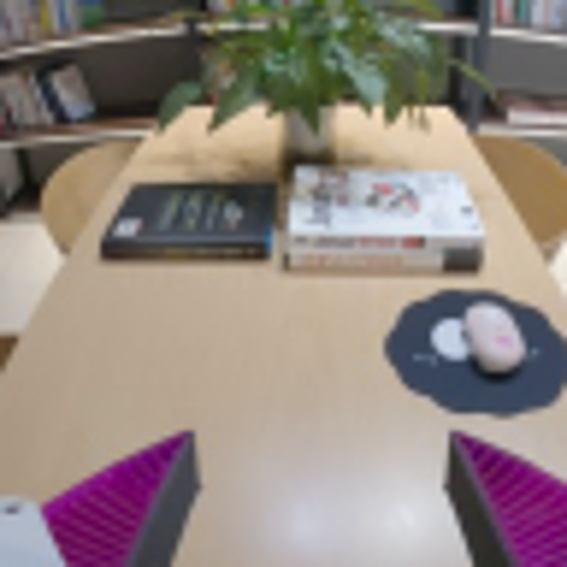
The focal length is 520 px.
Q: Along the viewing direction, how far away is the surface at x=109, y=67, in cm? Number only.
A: 220.4
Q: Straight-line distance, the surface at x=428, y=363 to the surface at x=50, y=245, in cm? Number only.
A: 210.9
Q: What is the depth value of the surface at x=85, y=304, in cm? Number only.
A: 65.2
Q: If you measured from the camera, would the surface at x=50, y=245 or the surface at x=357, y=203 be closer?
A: surface at x=357, y=203
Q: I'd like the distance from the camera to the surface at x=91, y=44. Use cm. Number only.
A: 212.9
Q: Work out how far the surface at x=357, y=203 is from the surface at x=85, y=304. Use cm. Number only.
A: 40.1
